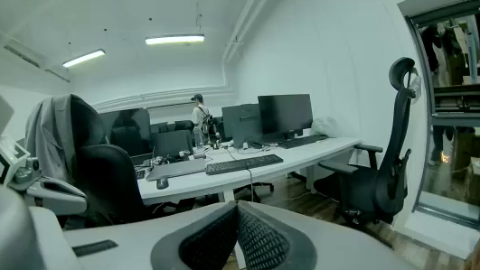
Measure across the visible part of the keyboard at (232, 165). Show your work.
True span ≈ 45.0 cm
Opposite edges: (205, 170), (281, 158)
Span in pixels = √((281 - 205)² + (170 - 158)²) = 77 px
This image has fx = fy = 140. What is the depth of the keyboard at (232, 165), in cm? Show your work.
Depth = focal length × true span / span in pixels = 140 × 45.0 / 77 = 81.8 cm
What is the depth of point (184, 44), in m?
3.126
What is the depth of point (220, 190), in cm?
64.2
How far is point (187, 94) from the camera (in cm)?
353.6
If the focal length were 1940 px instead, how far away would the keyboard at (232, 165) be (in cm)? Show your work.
Depth = focal length × true span / span in pixels = 1940 × 45.0 / 77 = 1133.8 cm
